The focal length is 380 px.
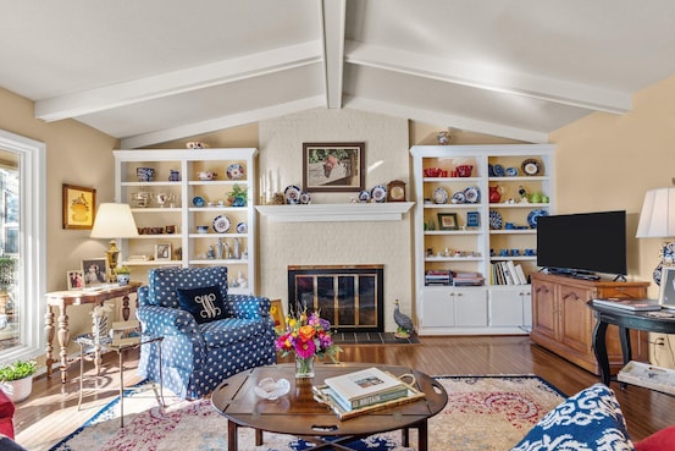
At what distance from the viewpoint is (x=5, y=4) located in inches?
87.1

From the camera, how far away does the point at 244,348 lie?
9.96 ft

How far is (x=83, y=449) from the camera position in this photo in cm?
211

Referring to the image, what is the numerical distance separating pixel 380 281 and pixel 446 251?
94 cm

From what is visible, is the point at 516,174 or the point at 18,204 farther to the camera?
the point at 516,174

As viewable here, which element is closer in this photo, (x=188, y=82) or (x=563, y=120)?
(x=188, y=82)

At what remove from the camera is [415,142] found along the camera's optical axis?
16.4 ft

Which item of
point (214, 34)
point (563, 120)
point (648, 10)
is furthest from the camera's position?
point (563, 120)

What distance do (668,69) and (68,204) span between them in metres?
5.36

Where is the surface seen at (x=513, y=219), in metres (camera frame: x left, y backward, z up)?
(-2.28, -4.90, 0.08)

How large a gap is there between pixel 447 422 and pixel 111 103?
374 centimetres

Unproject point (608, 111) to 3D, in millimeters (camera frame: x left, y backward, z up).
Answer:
(-2479, -3481, 1037)

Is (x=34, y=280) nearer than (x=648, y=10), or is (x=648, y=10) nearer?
(x=648, y=10)

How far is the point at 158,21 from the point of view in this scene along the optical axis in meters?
2.64

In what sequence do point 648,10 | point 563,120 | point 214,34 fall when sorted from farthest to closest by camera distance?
point 563,120 → point 214,34 → point 648,10

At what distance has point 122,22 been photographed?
2.58 meters

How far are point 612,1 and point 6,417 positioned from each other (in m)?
3.83

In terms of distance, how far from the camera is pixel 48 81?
310 centimetres

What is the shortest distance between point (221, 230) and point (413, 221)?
2471 millimetres

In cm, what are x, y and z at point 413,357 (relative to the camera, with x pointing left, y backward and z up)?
(-76, -378, -133)

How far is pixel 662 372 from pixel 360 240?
3075mm

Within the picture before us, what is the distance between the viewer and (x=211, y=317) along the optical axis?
10.6ft

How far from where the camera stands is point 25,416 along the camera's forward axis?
2503 millimetres
